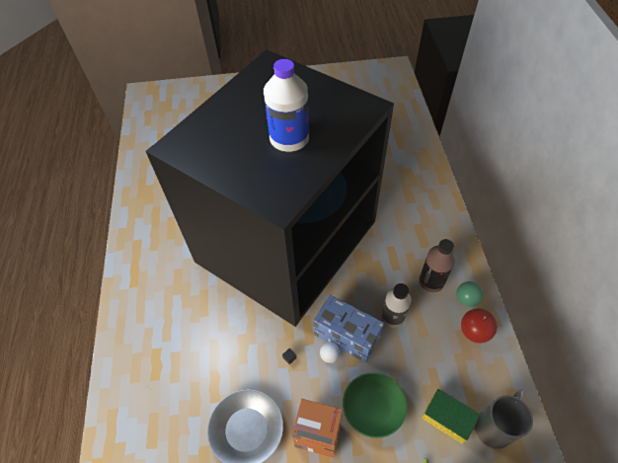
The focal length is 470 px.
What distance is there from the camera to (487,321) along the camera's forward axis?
0.958 m

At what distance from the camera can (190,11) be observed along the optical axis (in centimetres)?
196.5

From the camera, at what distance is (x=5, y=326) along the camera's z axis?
6.648 ft

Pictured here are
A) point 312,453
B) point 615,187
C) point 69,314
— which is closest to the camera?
point 312,453

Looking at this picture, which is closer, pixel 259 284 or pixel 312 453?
pixel 312 453

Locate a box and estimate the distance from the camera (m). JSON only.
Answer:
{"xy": [317, 427], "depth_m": 0.797}

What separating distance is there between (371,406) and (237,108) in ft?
2.085

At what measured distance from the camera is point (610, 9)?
4.706 feet

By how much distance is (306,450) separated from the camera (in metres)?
0.885

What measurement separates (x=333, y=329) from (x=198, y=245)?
0.343 m

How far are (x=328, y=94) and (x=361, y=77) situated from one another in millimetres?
667

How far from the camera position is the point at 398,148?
1336 mm

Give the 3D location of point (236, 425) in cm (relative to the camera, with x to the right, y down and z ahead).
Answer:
(-14.3, 38.3, 91.1)

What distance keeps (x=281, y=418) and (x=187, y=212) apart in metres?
0.441

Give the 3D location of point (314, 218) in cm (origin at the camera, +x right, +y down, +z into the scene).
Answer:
(1.1, -2.5, 94.2)

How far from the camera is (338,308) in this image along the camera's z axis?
0.973m

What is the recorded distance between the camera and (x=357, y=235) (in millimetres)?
1148

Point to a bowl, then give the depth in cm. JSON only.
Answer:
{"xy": [374, 405], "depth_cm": 92.7}
